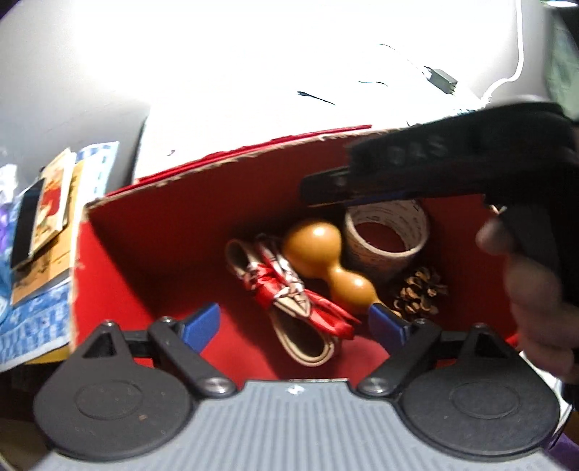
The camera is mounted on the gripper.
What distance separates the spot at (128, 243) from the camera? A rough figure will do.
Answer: 20 centimeters
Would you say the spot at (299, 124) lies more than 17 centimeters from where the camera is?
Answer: yes
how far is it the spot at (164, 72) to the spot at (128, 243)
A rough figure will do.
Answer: 44 centimeters
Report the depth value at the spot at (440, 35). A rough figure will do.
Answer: 49 centimeters
